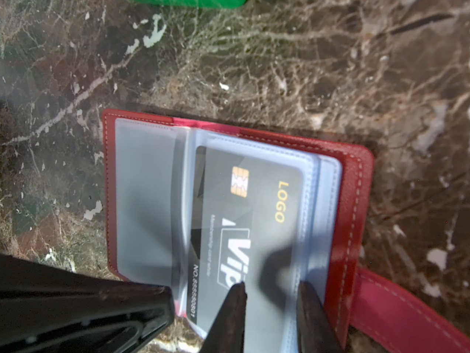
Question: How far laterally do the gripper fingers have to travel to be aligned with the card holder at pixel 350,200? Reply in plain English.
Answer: 3.0 cm right, more or less.

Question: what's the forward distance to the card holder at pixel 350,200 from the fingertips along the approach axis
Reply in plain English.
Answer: 1.1 cm ahead.

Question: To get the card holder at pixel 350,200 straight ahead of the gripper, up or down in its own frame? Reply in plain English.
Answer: Go up.

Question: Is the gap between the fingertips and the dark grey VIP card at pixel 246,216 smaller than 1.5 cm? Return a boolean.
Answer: false

